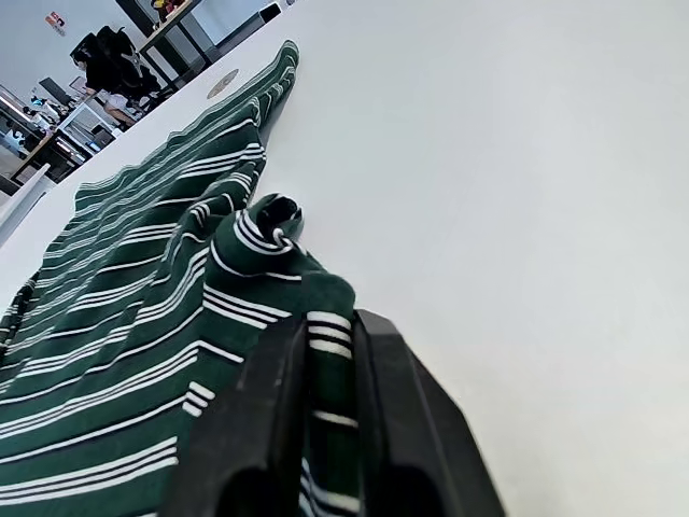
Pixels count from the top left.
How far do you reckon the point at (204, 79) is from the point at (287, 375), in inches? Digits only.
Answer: 22.7
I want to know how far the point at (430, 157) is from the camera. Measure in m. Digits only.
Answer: 0.159
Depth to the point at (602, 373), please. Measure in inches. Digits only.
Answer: 3.4
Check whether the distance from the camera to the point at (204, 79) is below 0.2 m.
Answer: no
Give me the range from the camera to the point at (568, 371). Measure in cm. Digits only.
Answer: 8.9
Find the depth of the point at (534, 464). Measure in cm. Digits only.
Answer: 8.3
